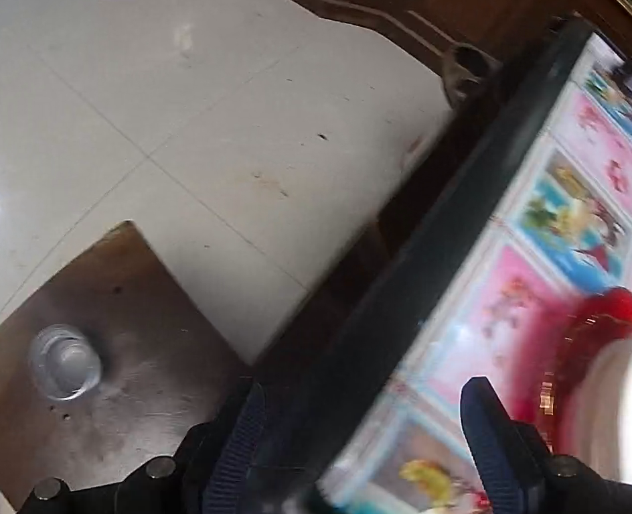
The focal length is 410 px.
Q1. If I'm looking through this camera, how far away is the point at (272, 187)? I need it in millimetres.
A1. 1120 mm

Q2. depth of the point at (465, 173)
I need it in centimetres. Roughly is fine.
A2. 30 cm

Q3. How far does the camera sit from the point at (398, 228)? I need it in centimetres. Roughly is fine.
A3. 27 cm

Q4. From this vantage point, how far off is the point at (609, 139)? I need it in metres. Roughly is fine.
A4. 0.39 m

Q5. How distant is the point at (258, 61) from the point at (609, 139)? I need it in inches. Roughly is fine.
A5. 46 in

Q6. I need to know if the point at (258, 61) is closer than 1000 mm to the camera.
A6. No

